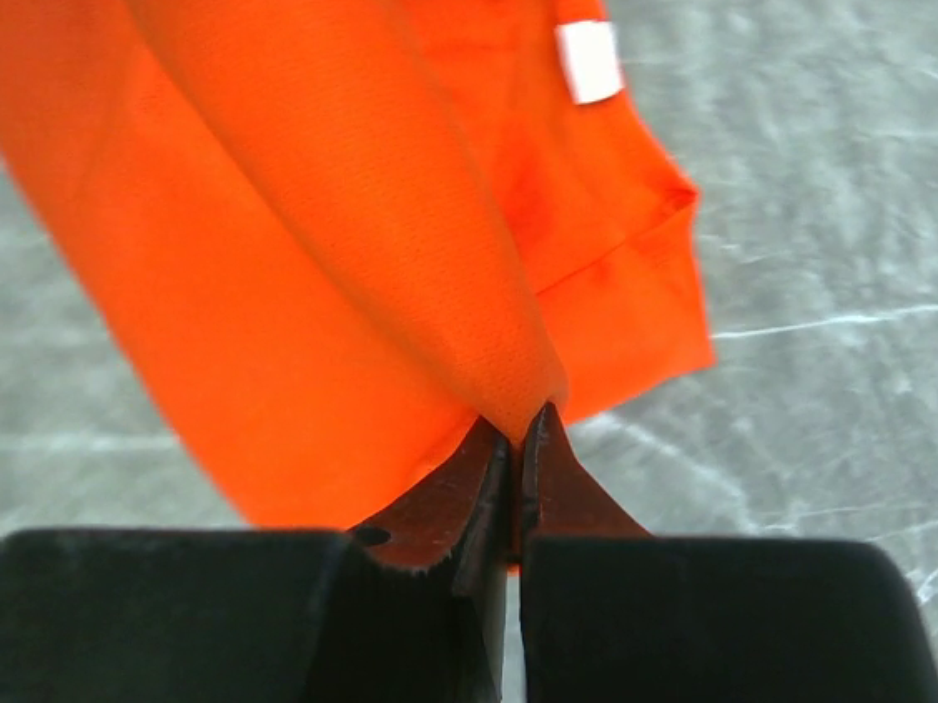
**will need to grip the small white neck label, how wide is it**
0.020m

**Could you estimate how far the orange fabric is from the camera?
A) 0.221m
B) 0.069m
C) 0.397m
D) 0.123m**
D) 0.123m

